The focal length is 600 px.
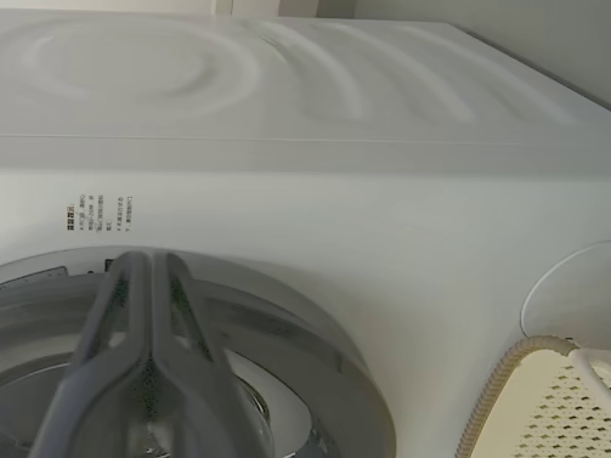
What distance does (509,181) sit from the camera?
0.436 meters

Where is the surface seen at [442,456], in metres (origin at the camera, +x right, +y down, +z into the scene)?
(0.118, 0.205, 0.612)

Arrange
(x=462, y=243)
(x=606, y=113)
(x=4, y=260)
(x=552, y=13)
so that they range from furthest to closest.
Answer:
(x=552, y=13) → (x=606, y=113) → (x=462, y=243) → (x=4, y=260)

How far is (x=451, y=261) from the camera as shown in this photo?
46.8 centimetres

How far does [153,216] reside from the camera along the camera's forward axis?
1.262 feet

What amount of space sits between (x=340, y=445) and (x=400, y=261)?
0.145 meters

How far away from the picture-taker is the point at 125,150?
381mm

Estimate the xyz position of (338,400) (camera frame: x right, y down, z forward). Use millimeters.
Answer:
(20, 118, 446)

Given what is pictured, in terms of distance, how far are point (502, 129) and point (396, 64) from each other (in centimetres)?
13.6

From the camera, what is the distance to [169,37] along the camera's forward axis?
580mm

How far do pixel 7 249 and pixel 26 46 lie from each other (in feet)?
0.788

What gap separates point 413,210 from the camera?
432 millimetres

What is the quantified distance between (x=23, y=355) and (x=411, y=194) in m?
0.288

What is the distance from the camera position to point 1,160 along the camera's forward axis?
345 mm

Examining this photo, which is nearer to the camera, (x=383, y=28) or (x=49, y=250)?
(x=49, y=250)

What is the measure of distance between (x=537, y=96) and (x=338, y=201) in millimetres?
250

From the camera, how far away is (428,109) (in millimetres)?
508

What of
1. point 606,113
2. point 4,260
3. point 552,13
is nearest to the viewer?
point 4,260

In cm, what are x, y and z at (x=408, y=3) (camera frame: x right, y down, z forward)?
(14.4, -31.9, 87.6)

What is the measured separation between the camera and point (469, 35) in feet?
2.307

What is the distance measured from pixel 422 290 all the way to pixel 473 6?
16.94 inches

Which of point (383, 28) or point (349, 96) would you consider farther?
point (383, 28)

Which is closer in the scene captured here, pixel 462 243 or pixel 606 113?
pixel 462 243
